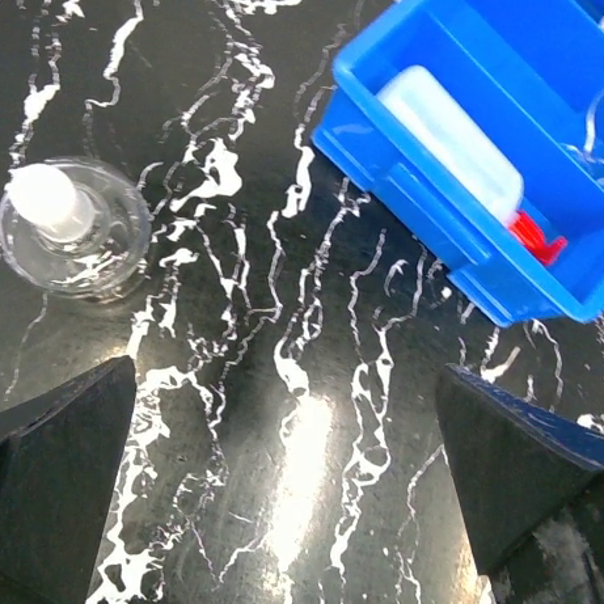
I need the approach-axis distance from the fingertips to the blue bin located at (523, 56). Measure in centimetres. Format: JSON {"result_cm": 30.6}
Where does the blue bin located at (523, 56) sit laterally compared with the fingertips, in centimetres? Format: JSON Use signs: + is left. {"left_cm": -17.1}
